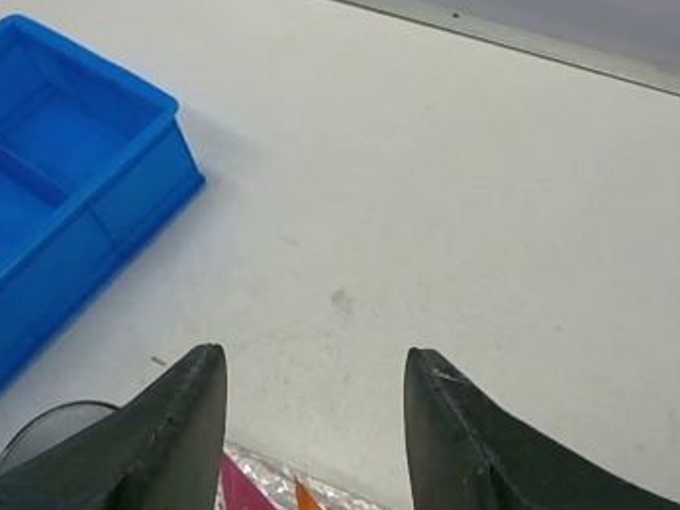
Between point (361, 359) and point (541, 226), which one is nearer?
point (361, 359)

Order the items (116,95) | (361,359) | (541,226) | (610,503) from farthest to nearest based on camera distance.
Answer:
(116,95), (541,226), (361,359), (610,503)

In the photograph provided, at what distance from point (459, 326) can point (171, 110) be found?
0.24 meters

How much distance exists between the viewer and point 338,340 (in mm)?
502

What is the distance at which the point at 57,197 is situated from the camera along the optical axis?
0.56 m

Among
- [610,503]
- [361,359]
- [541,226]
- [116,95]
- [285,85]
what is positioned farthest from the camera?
[285,85]

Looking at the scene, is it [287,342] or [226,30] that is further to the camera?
[226,30]

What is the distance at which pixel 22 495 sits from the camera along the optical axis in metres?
0.07

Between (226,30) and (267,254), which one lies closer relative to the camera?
(267,254)

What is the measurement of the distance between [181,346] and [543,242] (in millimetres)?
253

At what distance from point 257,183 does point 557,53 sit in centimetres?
25.9

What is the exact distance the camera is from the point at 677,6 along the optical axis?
0.56 metres

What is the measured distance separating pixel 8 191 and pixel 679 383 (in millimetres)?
503

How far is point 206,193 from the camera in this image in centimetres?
58.6

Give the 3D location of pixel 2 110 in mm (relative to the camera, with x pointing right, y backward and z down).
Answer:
(-279, -632, -119)

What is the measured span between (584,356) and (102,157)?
1.287 ft

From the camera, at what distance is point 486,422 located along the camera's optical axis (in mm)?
103

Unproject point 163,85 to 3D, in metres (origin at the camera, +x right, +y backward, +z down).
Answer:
(-0.151, -0.659, -0.145)

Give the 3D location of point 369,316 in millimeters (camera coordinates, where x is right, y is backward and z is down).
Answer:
(19, -508, 41)

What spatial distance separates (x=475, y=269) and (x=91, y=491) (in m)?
0.45

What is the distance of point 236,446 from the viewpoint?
471 millimetres

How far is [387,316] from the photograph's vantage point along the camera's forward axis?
50.6cm

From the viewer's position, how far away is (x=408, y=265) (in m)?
0.53
